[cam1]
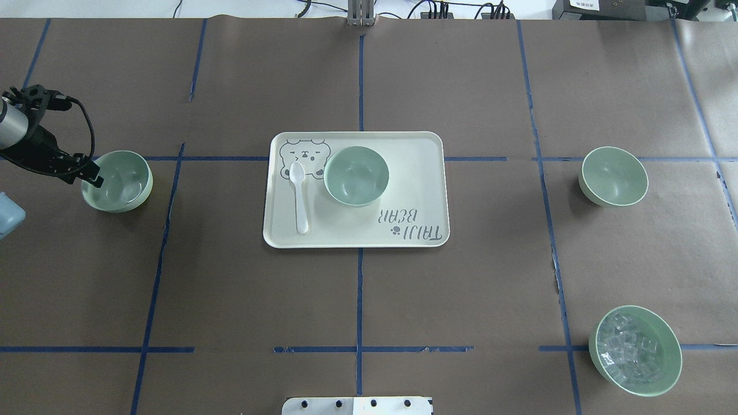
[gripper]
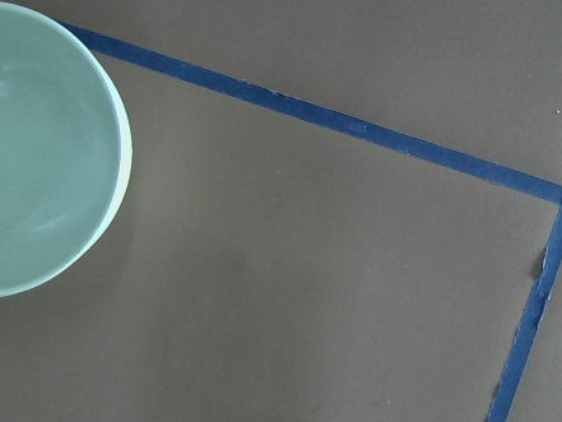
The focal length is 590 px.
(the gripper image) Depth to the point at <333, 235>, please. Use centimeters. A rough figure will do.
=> around 32 centimetres
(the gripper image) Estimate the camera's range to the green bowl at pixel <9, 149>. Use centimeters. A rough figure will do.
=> around 32 centimetres
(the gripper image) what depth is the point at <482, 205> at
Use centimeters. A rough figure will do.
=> around 31 centimetres
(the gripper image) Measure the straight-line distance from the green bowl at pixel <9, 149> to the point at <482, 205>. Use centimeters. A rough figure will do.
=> around 25 centimetres
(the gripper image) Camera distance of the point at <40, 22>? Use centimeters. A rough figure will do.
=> around 27 centimetres
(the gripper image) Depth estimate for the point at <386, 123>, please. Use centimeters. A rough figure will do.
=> around 31 centimetres
